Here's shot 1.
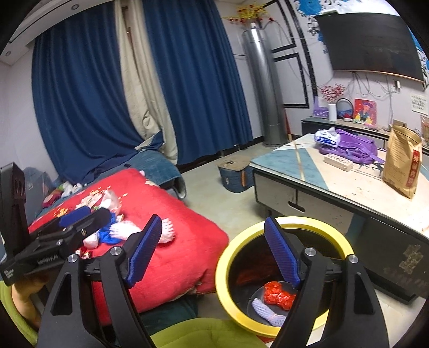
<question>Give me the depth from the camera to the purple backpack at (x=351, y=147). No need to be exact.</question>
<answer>around 659mm</answer>
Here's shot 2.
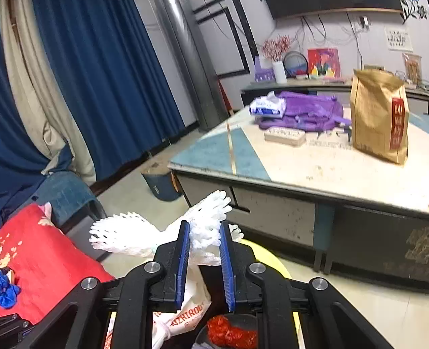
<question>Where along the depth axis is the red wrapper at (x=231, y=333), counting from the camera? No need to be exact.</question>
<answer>around 353mm</answer>
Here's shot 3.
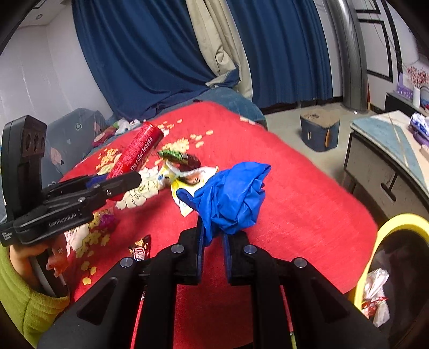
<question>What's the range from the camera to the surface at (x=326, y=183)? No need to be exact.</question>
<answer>around 183mm</answer>
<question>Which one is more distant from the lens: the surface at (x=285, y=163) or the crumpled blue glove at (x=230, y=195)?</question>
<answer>the surface at (x=285, y=163)</answer>
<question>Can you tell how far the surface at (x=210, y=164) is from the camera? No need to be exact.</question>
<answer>around 286mm</answer>
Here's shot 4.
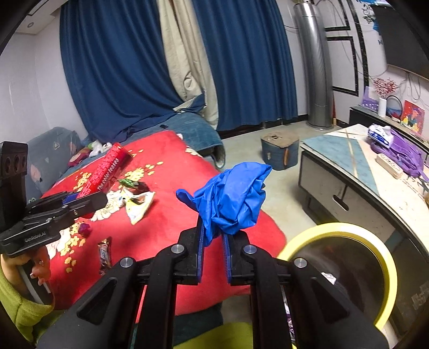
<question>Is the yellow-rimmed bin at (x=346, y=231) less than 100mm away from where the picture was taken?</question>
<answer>nope</answer>
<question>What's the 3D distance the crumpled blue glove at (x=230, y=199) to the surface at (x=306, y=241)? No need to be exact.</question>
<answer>around 261mm</answer>
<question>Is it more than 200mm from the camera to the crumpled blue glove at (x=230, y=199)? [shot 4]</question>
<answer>nope</answer>
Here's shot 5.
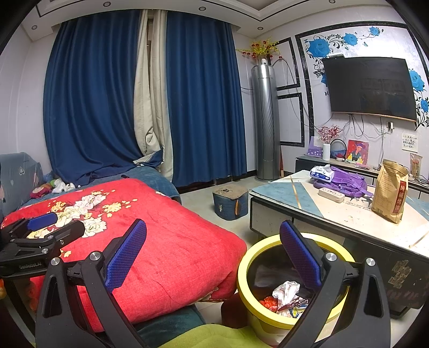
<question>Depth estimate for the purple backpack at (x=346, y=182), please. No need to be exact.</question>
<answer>around 764mm</answer>
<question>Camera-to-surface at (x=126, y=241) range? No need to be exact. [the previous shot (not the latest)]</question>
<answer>around 244mm</answer>
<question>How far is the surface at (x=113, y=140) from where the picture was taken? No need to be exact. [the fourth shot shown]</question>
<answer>around 1336mm</answer>
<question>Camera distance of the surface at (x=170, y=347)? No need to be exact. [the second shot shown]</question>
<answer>around 303mm</answer>
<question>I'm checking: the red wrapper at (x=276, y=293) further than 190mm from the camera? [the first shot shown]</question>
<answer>yep</answer>
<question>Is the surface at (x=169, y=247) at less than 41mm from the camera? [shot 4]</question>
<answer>nope</answer>
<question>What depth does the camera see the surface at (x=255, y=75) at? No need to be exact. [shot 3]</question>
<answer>around 1498mm</answer>
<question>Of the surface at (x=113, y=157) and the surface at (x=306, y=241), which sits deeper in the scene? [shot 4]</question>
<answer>the surface at (x=306, y=241)</answer>
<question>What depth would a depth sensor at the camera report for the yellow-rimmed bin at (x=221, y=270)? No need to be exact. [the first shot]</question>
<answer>around 273mm</answer>
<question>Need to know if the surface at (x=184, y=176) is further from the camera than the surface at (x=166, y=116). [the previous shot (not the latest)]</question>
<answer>nope</answer>
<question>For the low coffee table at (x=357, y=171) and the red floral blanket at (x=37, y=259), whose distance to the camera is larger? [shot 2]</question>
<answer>the low coffee table</answer>
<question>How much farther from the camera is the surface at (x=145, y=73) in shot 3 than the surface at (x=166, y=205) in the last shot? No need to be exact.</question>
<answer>852mm</answer>
